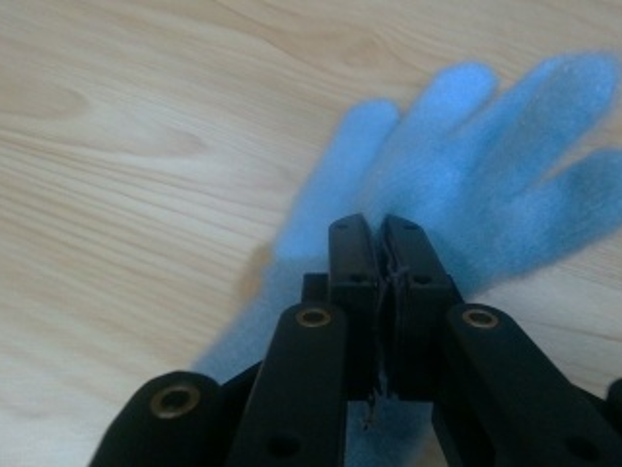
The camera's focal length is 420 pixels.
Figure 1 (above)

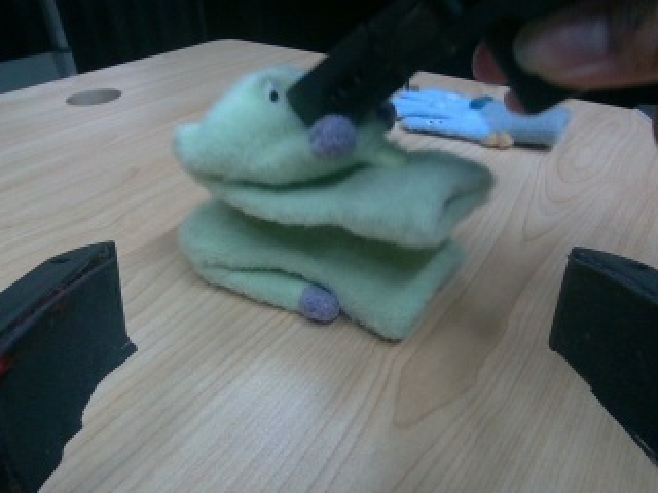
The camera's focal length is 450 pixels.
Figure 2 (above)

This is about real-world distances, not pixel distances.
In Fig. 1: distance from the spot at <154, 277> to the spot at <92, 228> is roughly 2.8 cm
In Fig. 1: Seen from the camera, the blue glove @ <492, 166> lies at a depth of 10.5 cm.
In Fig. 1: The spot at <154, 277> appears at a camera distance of 13.6 cm.
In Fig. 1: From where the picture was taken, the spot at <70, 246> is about 14.1 cm away.
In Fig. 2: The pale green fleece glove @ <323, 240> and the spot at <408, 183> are 4.8 cm apart.
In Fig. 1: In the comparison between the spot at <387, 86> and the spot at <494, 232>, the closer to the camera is the spot at <494, 232>.
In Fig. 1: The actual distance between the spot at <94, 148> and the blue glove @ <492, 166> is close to 13.3 cm.
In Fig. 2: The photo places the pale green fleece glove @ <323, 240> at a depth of 18.3 cm.
